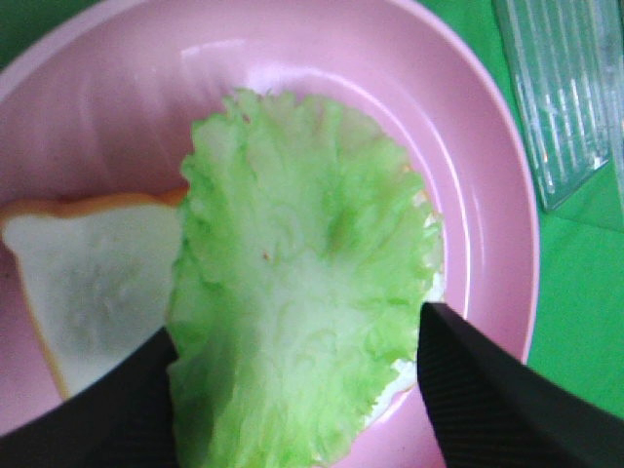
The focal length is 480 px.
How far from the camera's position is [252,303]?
0.124 metres

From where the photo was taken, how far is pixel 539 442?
6.4 cm

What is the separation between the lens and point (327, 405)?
0.503 feet

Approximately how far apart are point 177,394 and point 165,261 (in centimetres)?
3.4

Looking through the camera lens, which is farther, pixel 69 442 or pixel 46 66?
pixel 46 66

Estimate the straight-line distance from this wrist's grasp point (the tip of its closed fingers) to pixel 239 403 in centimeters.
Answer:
2.4

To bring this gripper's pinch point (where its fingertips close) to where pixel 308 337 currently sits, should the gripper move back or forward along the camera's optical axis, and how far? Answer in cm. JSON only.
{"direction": "forward", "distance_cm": 2.3}

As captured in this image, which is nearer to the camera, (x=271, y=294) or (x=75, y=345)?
(x=75, y=345)

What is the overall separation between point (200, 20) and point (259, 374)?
0.307ft

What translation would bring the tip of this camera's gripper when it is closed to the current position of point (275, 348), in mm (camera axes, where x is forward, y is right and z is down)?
(14, -10, 6)

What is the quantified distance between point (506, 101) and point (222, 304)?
171mm

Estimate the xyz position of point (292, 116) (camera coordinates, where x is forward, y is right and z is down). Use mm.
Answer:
(133, -5, -27)

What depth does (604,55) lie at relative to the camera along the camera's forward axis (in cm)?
18.4

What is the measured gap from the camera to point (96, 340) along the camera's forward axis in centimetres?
11.3

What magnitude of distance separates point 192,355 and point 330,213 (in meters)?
0.057

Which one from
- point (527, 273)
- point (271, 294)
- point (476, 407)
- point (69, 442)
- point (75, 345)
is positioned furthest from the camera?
point (527, 273)

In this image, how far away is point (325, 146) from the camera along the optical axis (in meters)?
0.138

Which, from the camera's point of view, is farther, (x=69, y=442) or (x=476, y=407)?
(x=476, y=407)

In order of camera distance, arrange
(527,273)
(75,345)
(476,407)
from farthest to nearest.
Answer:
1. (527,273)
2. (75,345)
3. (476,407)

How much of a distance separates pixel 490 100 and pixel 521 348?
0.103 meters

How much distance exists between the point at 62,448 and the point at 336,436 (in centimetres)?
11.0

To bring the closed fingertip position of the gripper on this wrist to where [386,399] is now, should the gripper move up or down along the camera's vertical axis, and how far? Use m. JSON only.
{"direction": "down", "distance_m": 0.033}

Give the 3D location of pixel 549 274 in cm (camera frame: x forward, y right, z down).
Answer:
(25.6, 12.6, 3.3)

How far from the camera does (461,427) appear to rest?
94 mm

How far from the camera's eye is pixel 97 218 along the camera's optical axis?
0.111 metres

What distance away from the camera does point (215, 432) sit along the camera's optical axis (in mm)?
113

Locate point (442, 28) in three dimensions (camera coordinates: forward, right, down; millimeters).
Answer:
(151, 41, -57)
